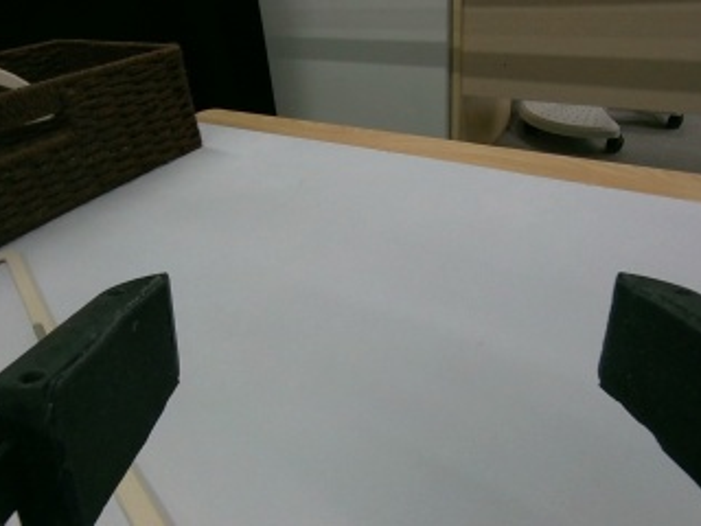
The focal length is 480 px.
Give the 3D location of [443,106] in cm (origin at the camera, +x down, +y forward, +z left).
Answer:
(-50.6, 153.8, -30.1)

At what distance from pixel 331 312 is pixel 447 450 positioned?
0.123 m

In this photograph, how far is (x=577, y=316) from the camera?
290mm

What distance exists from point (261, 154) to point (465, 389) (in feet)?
1.274

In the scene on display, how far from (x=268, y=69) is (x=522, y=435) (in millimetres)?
1599

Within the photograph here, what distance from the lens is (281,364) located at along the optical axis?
0.934 ft

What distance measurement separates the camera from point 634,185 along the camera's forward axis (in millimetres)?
431

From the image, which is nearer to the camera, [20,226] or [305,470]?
[305,470]

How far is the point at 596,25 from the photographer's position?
1249 mm

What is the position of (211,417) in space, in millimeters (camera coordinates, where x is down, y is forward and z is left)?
(84, 259, 76)

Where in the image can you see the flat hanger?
(29,290)

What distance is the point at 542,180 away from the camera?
0.432m

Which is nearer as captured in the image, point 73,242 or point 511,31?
point 73,242

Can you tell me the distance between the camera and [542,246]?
13.81 inches

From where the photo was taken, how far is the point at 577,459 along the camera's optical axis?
0.712ft

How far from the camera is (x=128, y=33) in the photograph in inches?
48.23

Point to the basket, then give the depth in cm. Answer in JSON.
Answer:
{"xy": [47, 132], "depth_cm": 45.4}

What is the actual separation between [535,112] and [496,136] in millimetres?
169

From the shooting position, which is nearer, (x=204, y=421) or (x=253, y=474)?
(x=253, y=474)
